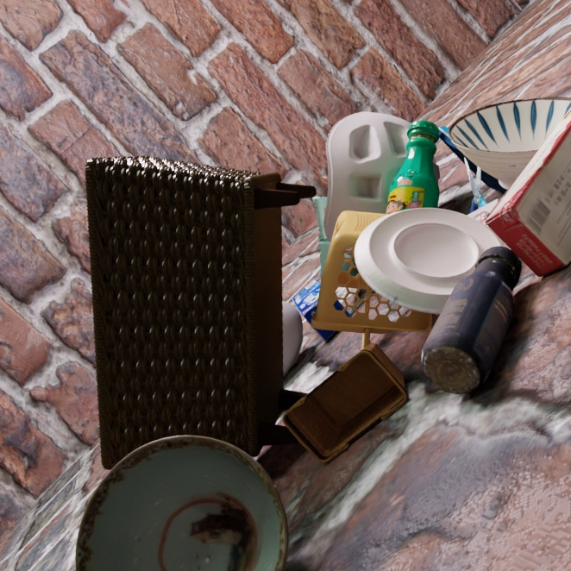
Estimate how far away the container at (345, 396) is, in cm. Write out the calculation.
Opposite edges: (299, 443), (395, 366)
Physical size ≈ 11.7 cm
Size in the image = √((395 - 299)² + (443 - 366)²) = 123 px
Focal length ≈ 790 px
Distance = focal length × physical size / size in the image = 790 × 11.7 / 123 = 75.1 cm
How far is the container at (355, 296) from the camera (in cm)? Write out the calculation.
Opposite edges: (369, 212), (369, 349)
Physical size ≈ 15.4 cm
Size in the image = 349 - 212 = 137 px
Distance = focal length × physical size / size in the image = 790 × 15.4 / 137 = 88.8 cm
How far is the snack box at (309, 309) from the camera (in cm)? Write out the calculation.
Opposite edges: (298, 292), (337, 333)
Physical size ≈ 9.2 cm
Size in the image = √((337 - 298)² + (333 - 292)²) = 57 px
Distance = focal length × physical size / size in the image = 790 × 9.2 / 57 = 127.5 cm
